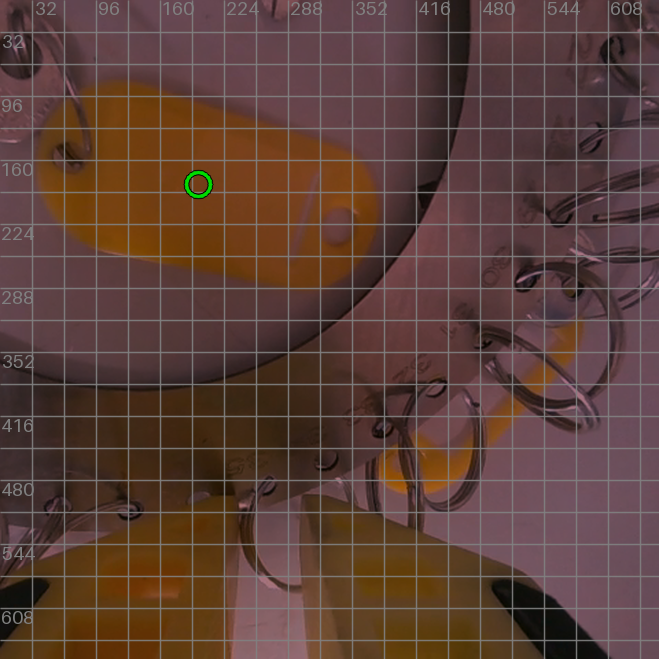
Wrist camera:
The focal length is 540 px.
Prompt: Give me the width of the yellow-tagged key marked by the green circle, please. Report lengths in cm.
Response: about 2.2 centimeters

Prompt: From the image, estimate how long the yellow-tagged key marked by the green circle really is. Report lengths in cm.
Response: about 4.9 centimeters

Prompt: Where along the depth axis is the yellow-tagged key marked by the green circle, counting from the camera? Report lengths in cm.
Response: about 7.4 centimeters

